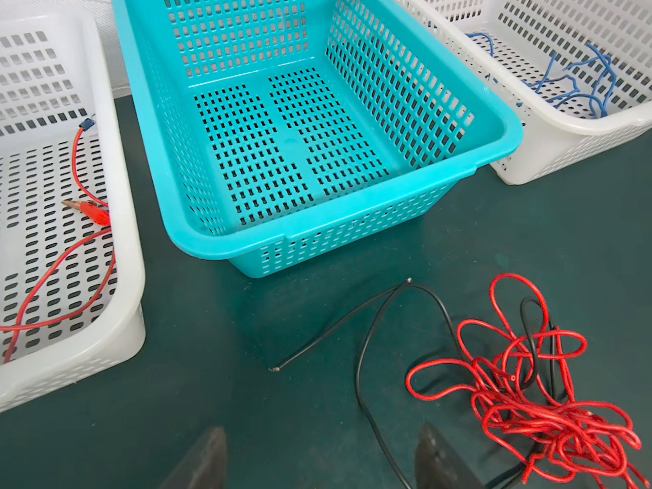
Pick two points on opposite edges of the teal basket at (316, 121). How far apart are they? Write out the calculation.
True span ~ 25.9 cm
Edge pixels: (144, 141), (462, 64)
Apparent span = sqrt((462 - 144)**2 + (141 - 64)**2) = 327 px
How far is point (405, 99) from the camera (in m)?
0.34
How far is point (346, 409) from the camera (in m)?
0.24
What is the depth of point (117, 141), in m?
0.22
